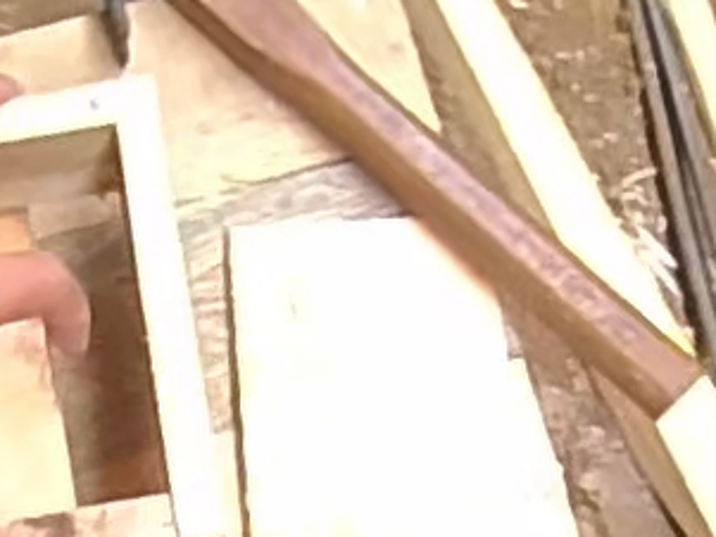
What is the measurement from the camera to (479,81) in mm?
663

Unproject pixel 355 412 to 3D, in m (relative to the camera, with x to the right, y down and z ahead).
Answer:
(-0.001, 0.052, 0.519)

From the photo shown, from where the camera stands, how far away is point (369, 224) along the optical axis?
54.2 centimetres

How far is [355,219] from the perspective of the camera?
54.3 cm

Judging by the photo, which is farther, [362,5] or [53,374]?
[362,5]

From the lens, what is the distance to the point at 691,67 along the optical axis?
75.3cm

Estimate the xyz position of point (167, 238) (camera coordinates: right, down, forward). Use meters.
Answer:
(-0.059, -0.009, 0.447)

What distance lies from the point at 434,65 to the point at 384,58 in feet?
0.35

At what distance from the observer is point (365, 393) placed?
0.52 metres

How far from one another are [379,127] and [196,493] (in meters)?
0.17

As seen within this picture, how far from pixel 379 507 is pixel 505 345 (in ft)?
0.25

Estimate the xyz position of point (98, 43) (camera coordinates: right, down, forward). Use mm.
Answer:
(-102, -89, 565)

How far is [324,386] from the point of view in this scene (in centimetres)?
52.0

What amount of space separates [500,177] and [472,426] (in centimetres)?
17.6

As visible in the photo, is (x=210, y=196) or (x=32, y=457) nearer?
(x=32, y=457)

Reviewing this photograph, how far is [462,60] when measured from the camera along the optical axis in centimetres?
66.5

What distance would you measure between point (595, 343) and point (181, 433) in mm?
159

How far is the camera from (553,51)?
707mm

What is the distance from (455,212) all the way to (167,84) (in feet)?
0.41

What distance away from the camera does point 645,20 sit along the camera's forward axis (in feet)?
2.47
